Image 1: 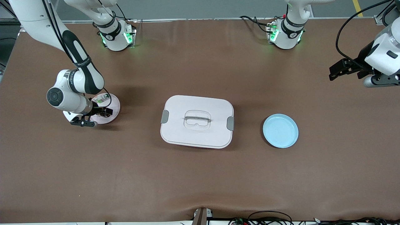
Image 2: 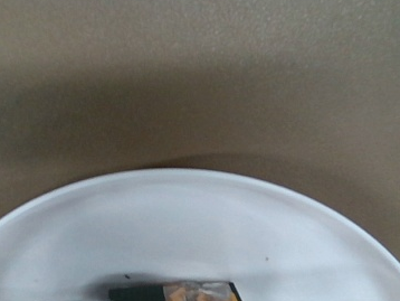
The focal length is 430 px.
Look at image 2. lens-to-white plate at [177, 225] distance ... 14 centimetres
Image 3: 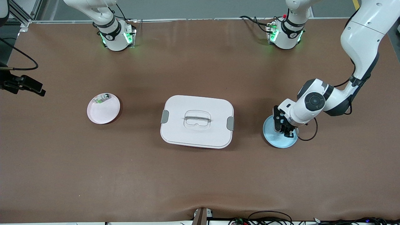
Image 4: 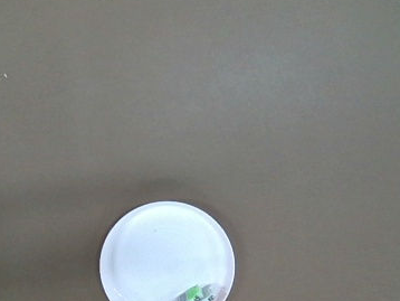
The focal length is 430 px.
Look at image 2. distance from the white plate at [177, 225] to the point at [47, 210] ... 4 centimetres
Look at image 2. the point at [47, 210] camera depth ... 13 centimetres
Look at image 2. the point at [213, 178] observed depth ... 13 centimetres
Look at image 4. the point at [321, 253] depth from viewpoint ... 61 centimetres
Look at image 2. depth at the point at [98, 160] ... 14 centimetres
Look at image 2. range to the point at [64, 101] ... 14 centimetres
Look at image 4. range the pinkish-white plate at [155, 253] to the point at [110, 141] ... 17 centimetres
